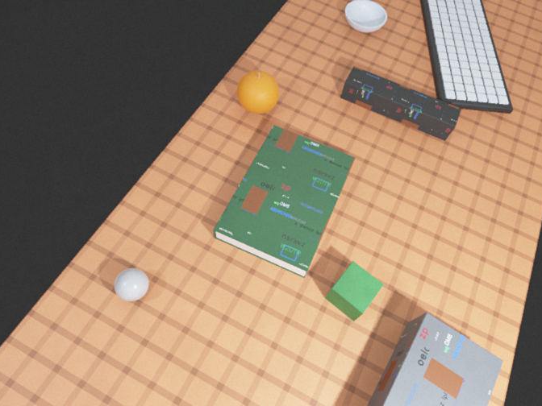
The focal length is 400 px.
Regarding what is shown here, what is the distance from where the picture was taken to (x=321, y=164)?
23.37 inches

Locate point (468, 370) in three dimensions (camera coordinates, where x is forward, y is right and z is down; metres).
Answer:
(0.436, 0.216, 0.184)

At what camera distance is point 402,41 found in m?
0.773

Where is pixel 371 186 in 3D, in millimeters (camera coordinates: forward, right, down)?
(614, 154, -25)

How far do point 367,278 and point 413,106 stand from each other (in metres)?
0.309

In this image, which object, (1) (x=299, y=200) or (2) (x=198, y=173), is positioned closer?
(1) (x=299, y=200)

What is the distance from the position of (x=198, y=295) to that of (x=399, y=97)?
0.440 meters

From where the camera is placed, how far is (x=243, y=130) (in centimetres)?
64.7

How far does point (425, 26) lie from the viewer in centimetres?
78.9

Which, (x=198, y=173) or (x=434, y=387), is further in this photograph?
(x=198, y=173)

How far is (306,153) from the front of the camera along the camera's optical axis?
1.973ft

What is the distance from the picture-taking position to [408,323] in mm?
513

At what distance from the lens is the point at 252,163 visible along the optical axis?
586 millimetres

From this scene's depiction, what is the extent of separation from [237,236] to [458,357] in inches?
11.65

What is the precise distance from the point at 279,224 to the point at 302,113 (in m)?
0.224

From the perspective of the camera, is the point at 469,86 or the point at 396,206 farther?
the point at 469,86

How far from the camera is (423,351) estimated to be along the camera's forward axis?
0.443 m

